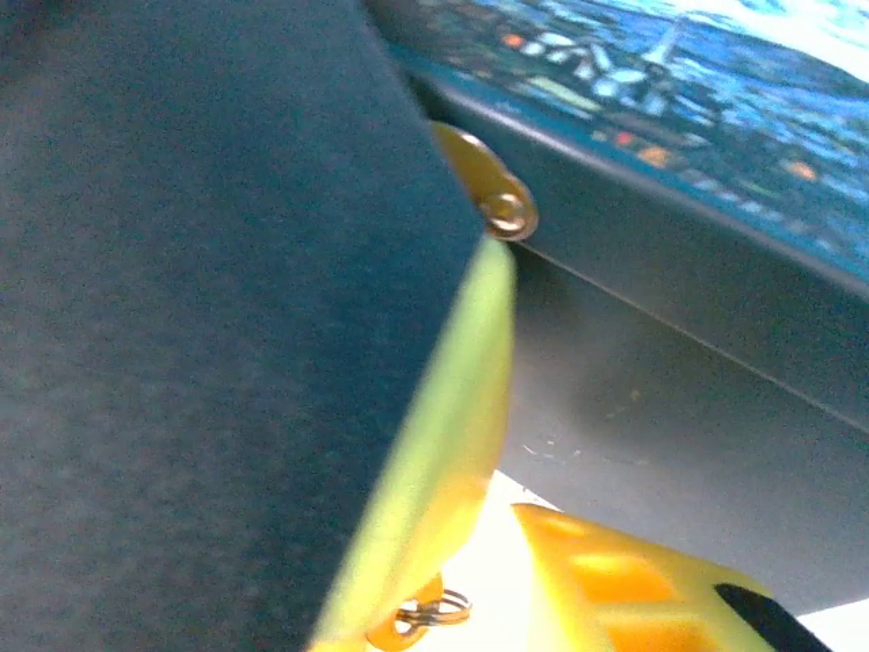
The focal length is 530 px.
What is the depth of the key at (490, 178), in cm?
6.8
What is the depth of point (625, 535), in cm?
7.6
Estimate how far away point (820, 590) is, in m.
0.11
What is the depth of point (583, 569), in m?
0.07
